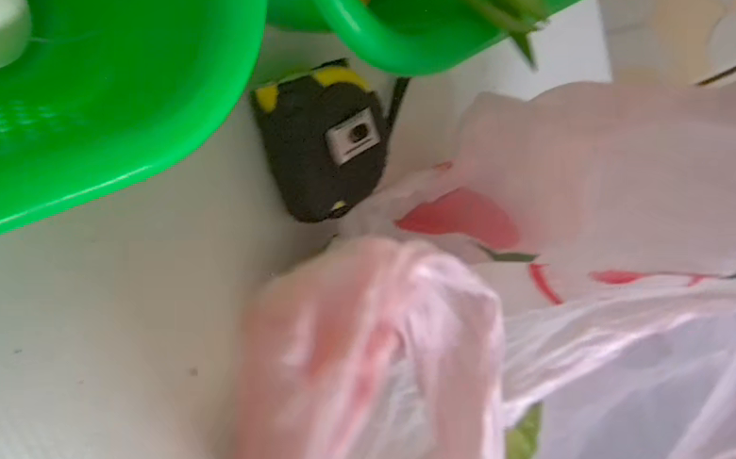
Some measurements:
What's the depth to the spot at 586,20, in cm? approx. 57.8cm
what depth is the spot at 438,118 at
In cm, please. approx. 42.6cm
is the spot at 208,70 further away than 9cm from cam yes
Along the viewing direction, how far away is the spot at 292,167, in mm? approx. 306mm
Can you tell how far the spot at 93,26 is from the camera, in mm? approx. 218mm
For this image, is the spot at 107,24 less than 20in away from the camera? yes
